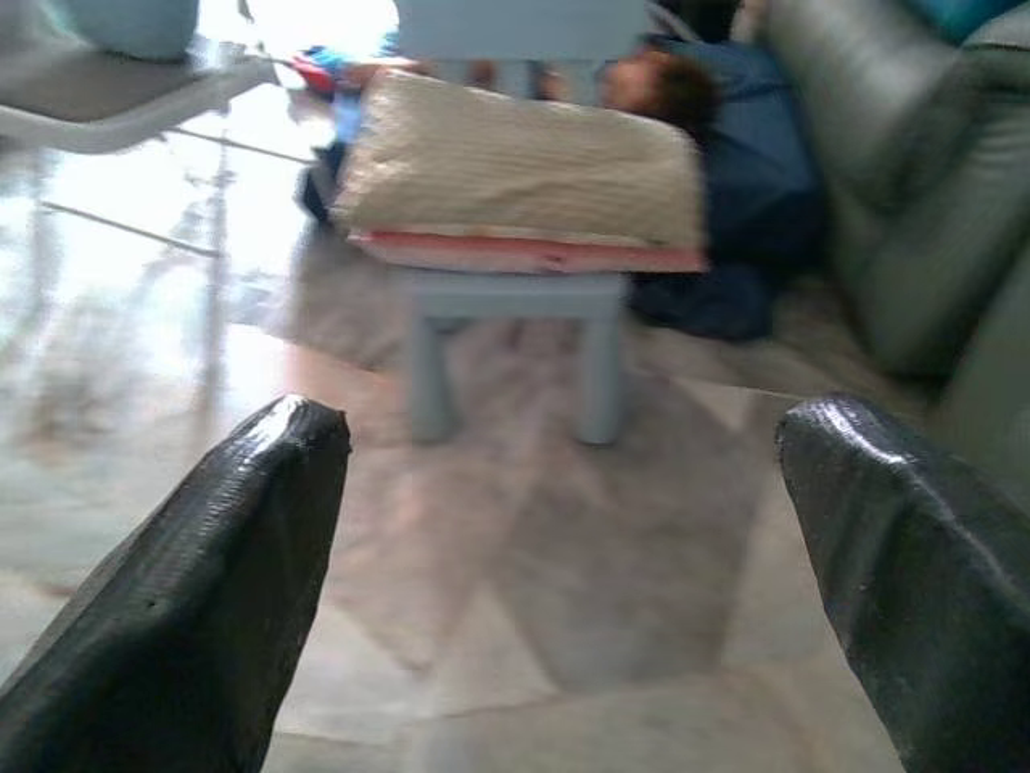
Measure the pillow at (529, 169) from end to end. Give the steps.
Actual span ≈ 41.8 cm
Endpoints: (352, 148), (699, 190)
Apparent span = √((699 − 352)² + (190 − 148)²) = 350 px
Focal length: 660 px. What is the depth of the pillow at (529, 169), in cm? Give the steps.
Distance from the camera = focal length × actual span / apparent span = 660 × 41.8 / 350 = 78.8 cm
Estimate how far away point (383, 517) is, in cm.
88.1
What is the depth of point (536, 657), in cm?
77.5
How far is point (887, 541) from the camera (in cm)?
7.3
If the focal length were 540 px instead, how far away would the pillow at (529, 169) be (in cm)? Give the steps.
Distance from the camera = focal length × actual span / apparent span = 540 × 41.8 / 350 = 64.5 cm
